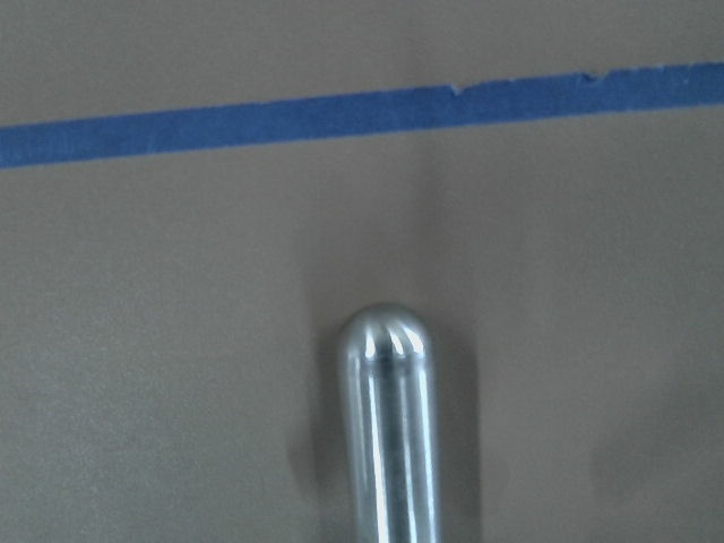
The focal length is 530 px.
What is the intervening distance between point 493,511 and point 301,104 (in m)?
0.129

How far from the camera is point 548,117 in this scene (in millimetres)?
126

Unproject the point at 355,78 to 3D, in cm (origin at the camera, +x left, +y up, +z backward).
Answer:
(0.2, 4.6, -12.4)

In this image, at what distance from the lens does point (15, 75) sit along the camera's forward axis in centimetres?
12.4

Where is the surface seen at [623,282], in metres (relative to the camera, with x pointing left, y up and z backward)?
(-0.068, -0.002, -0.137)

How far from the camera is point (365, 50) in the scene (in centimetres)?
12.2

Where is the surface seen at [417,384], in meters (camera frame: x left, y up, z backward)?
(-0.014, -0.027, -0.130)

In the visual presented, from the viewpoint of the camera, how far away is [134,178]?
13.1cm

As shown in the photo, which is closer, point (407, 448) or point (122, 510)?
point (407, 448)

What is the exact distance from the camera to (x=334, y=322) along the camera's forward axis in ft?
0.464

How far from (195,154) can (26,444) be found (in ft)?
0.330

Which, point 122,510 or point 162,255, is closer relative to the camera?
point 162,255

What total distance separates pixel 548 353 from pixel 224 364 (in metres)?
0.089

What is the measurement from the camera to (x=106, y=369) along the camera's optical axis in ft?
0.479

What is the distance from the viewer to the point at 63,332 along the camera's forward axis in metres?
0.143

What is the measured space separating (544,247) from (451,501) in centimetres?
8.1

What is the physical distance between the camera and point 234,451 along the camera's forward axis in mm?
153

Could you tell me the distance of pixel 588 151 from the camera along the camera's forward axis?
0.419ft

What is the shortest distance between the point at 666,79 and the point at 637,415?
90mm

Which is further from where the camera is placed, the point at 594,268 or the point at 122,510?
the point at 122,510

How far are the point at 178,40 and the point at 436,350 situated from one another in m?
0.100
